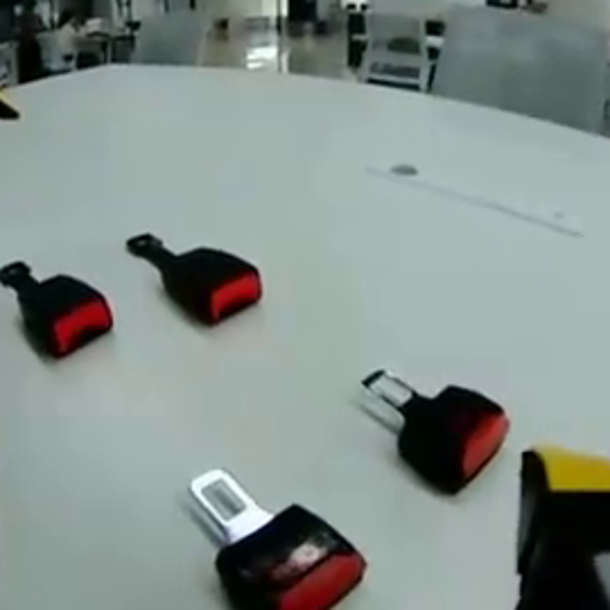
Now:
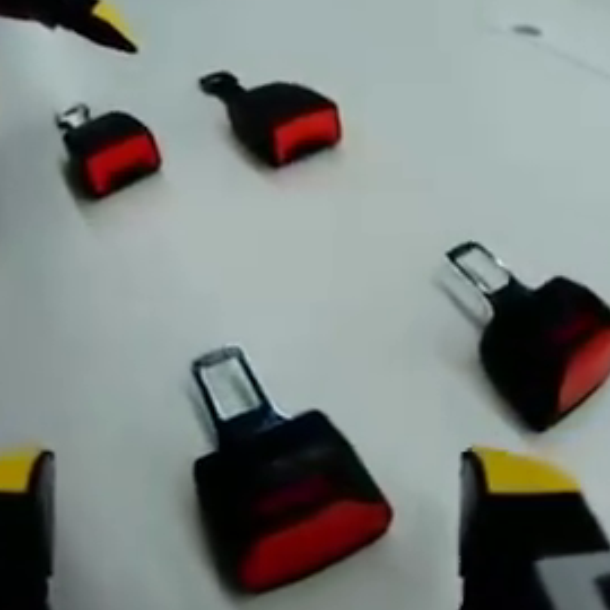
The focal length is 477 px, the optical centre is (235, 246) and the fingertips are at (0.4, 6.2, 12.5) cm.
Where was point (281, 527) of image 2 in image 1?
[293, 584]
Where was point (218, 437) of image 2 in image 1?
[223, 536]
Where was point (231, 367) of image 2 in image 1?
[220, 484]
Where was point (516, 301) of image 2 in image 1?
[420, 409]
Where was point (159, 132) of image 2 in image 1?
[108, 296]
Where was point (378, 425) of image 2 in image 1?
[335, 510]
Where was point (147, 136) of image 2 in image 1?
[101, 301]
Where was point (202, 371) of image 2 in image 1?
[197, 491]
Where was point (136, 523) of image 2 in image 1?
[173, 609]
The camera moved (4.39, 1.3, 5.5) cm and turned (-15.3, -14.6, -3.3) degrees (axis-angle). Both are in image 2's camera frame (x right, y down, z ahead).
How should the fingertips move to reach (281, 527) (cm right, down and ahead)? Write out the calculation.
Match in image 1: (293, 584)
Lens distortion: large, but it has little effect on this depth
Corrected for the turn = (293, 584) rotated by (15.3, 14.6, 3.3) degrees = (391, 438)
Disparity in x = 391 - 281 = 110 px
Pixels from centre = 391 - 235 = 156 px
Depth = (focal length × move right - pixels from centre × move ahead) / disparity = (477 × 4.39 - 156 × 5.5) / 110 = (2094.03 - 858) / 110 = 1236.03 / 110 = 11.2 cm
Right of the camera ≈ 1.2 cm
Down from the camera ≈ 7.6 cm
From the fingertips = (right, down, depth) - fingertips = (1.2, 7.6, 11.2) - (0.4, 6.2, 12.5) = (0.8, 1.4, -1.3) cm
Would closing now pinch that exact spot? maybe
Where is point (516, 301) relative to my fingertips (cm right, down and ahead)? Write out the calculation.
Match in image 1: (420, 409)
Lens distortion: too large to triangulate
Depth ≈ 15.5 cm
Right of the camera ≈ 10.5 cm
Down from the camera ≈ 2.1 cm
From the fingertips = (right, down, depth) - fingertips = (10.5, 2.1, 15.5) - (0.4, 6.2, 12.5) = (10.1, -4.1, 3.0) cm
Would closing now pinch that exact spot? no
